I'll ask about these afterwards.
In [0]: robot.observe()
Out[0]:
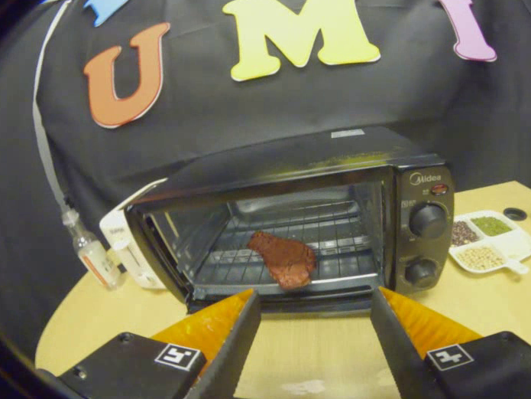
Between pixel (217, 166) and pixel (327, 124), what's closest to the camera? pixel (217, 166)
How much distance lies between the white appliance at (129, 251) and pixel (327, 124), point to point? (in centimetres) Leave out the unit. 48.6
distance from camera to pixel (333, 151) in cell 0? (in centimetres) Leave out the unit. 25.7
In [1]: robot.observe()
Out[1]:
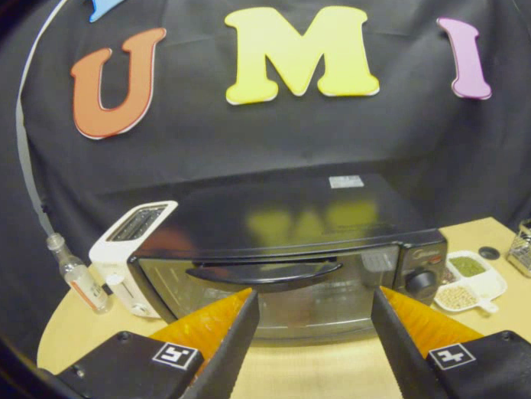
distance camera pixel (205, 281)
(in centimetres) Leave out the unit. 20.3
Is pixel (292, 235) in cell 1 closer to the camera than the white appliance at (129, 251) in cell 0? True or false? True
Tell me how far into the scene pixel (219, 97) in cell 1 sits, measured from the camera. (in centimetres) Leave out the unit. 49.2
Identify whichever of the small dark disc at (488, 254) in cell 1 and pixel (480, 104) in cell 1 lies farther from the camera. pixel (480, 104) in cell 1
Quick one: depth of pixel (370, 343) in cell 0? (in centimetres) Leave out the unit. 20.8
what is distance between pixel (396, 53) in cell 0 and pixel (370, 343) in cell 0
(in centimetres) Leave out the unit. 64.4
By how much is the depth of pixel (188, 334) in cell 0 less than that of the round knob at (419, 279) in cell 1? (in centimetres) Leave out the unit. 9.8
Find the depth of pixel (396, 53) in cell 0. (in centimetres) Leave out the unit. 41.6
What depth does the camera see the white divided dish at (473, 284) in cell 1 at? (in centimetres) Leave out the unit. 28.4
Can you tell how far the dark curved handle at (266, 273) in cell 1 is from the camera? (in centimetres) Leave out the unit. 19.8
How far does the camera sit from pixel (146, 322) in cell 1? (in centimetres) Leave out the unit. 35.2
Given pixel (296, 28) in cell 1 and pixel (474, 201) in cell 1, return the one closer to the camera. pixel (296, 28) in cell 1
